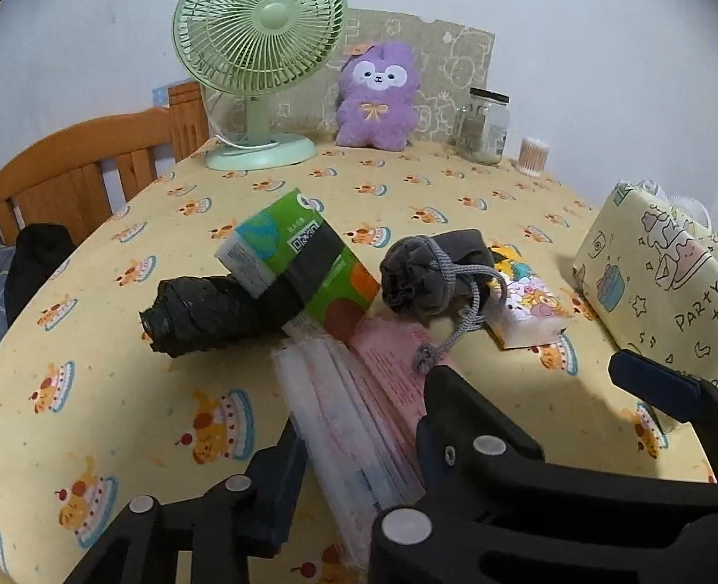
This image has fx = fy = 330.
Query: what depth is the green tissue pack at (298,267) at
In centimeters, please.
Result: 14.6cm.
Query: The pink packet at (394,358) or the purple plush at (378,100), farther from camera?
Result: The purple plush.
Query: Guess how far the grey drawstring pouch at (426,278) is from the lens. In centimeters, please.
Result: 15.3cm.
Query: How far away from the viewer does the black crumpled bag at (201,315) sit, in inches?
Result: 5.1in.
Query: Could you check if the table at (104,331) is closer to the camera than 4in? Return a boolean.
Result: False
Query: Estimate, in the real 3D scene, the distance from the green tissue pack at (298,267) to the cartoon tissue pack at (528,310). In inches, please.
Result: 4.9in.
